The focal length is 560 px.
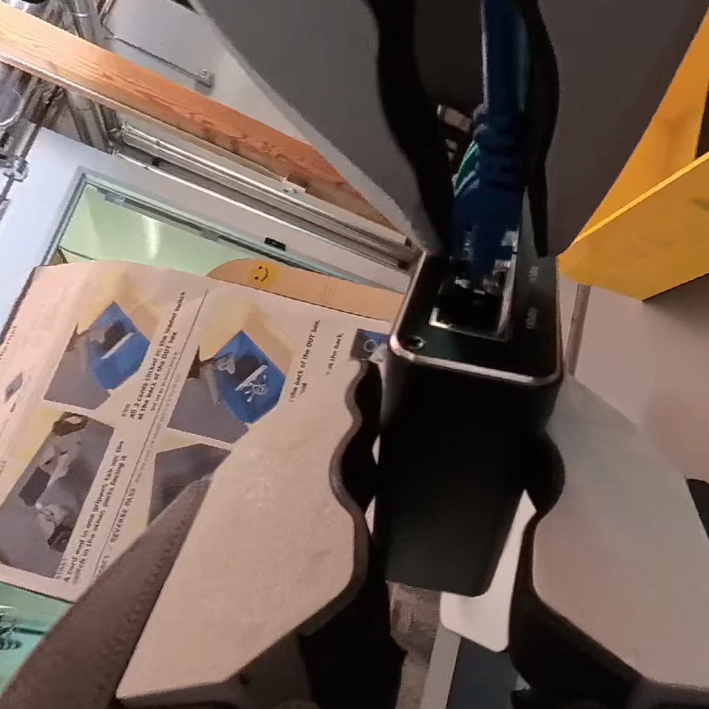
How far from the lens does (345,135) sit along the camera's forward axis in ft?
0.283

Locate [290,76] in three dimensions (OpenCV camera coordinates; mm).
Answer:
(-7, -36, 82)

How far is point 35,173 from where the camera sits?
418.7 centimetres

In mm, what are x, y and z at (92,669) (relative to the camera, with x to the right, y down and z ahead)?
(-30, 37, 68)

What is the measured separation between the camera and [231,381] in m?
0.502

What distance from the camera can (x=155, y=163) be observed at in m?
5.022

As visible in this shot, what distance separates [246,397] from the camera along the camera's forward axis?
49.7cm

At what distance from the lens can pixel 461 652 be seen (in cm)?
51.9

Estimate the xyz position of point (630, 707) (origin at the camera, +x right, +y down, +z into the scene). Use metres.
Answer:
(0.031, 0.040, 0.054)

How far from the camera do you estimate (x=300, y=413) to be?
11.2 cm

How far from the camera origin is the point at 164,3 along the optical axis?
542.9 centimetres

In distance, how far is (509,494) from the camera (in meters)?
0.096

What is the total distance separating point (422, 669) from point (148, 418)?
2194 mm
